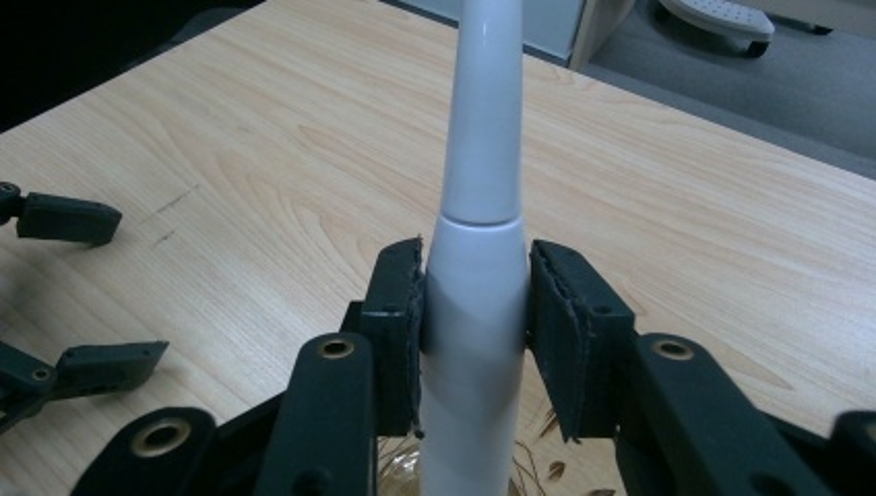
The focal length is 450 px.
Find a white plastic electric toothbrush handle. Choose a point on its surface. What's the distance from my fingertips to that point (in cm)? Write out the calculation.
Where the fingertips would meet: at (472, 273), depth ≈ 11.2 cm
White plastic electric toothbrush handle: at (472, 290), depth ≈ 8.7 cm
Forward = object depth - fingertip depth = 8.7 - 11.2 = -2.5 cm
Right of the fingertips ≈ -0.2 cm
Down from the fingertips ≈ 0.2 cm
Distance = √(forward² + right² + down²) = √((-2.5)² + (-0.2)² + 0.2²) = 2.5 cm
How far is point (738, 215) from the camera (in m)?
0.279
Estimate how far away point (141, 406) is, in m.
0.204
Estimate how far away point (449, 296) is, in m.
0.088
